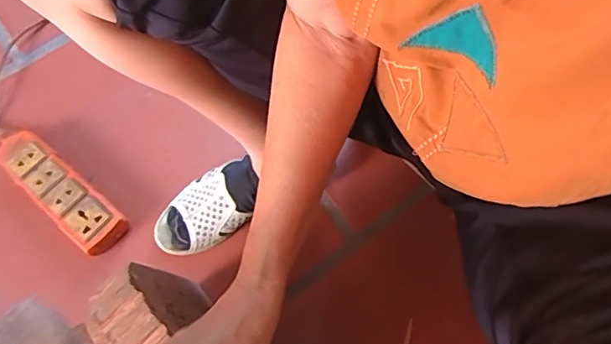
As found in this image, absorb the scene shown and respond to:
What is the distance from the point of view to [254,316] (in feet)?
1.066

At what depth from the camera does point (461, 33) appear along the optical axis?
0.289m

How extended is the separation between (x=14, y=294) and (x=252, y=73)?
0.479 meters

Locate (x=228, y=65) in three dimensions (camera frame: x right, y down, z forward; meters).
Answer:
(-0.059, -0.084, 0.396)

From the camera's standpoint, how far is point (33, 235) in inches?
27.11

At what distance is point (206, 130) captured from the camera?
0.740 meters

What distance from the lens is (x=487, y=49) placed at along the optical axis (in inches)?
11.40

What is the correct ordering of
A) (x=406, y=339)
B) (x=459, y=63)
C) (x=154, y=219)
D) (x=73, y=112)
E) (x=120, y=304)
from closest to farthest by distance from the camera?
(x=459, y=63) → (x=120, y=304) → (x=406, y=339) → (x=154, y=219) → (x=73, y=112)

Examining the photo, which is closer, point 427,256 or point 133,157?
point 427,256

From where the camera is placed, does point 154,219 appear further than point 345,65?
Yes

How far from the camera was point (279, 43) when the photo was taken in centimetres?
38.7

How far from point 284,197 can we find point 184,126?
414 mm

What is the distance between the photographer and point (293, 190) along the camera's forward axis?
0.356m

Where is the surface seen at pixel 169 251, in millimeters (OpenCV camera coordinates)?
(-170, 101, 645)

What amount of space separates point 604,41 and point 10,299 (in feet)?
2.348

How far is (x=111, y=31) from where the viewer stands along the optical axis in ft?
1.185

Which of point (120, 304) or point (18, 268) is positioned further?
point (18, 268)

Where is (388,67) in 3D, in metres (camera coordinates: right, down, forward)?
(0.066, -0.082, 0.383)

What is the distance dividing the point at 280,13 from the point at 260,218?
15.9 cm

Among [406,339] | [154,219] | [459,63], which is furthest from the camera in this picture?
[154,219]

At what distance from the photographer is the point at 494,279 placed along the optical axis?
360mm

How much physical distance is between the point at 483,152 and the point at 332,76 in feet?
0.410

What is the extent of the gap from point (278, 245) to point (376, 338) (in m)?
0.318
